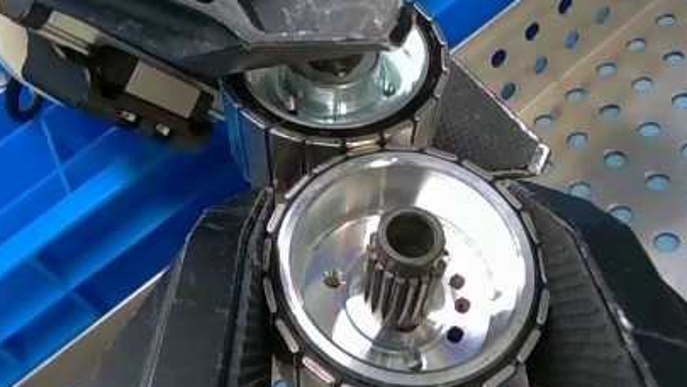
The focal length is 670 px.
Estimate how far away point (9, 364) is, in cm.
19.8
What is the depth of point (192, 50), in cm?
8.8
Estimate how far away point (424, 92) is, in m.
0.10
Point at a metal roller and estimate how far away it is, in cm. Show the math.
Position in the image: (397, 297)
Edges: (273, 319), (540, 271)
Apparent span = sqrt((540 - 273)**2 + (319 - 271)**2) = 271 px
True span ~ 3.4 cm
Depth = focal length * true span / apparent span = 670 * 3.4 / 271 = 8.4 cm
